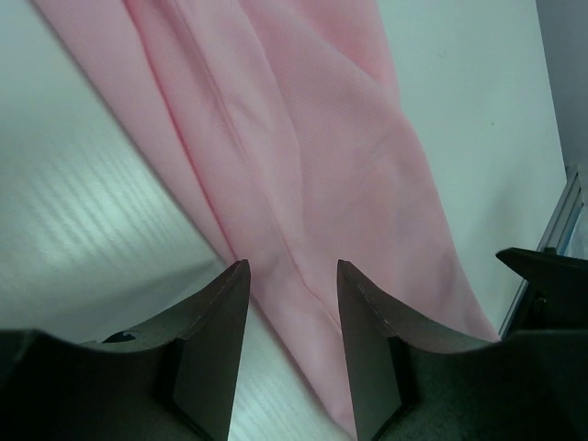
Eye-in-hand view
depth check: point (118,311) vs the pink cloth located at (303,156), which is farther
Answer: the pink cloth located at (303,156)
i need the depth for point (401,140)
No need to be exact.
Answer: about 20 cm
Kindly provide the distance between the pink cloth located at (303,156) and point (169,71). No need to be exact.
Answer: about 7 cm
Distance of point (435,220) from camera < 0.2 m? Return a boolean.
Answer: false
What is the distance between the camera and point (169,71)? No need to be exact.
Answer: about 14 cm
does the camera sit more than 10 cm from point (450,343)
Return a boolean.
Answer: false
